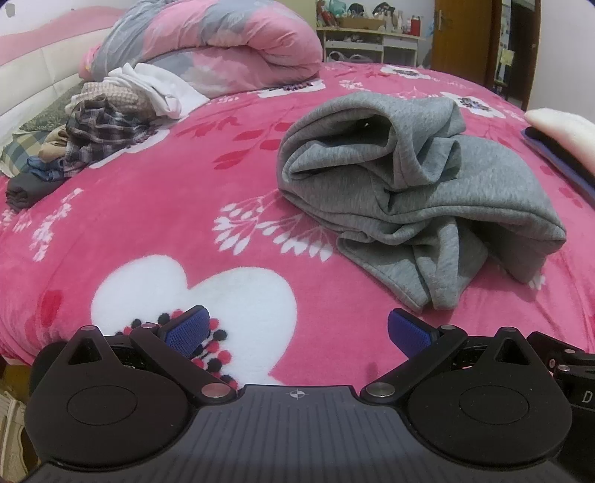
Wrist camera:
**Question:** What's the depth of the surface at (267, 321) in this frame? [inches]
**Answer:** around 7.8 in

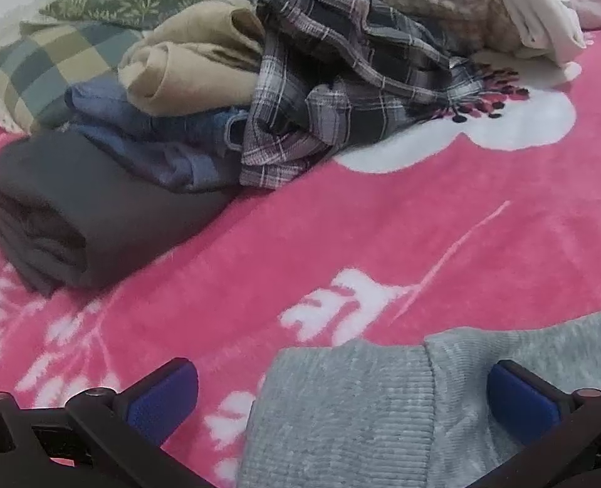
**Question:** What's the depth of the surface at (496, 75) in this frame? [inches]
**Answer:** around 14.1 in

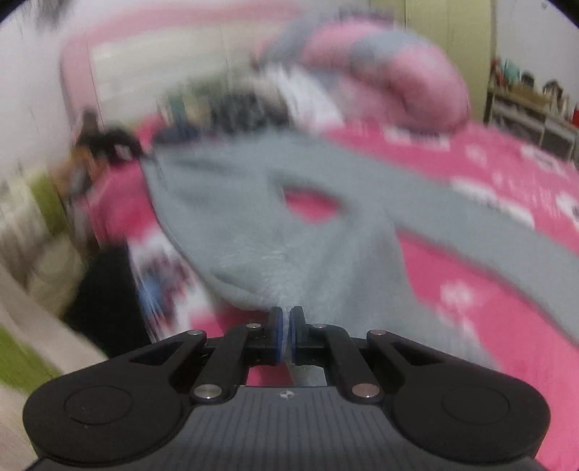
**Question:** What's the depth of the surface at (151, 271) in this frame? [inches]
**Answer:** around 13.0 in

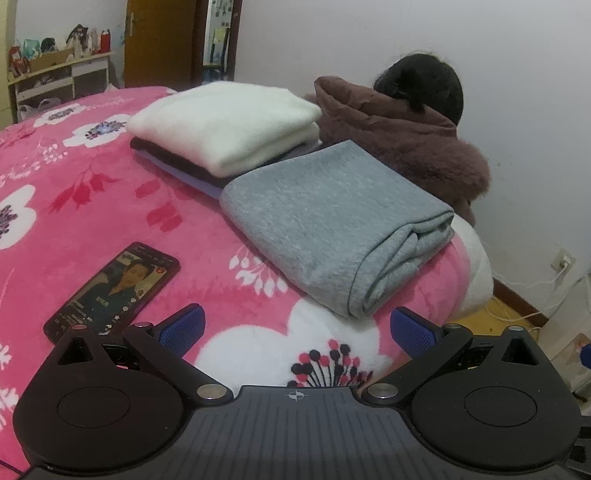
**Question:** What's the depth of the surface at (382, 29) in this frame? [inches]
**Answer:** around 38.4 in

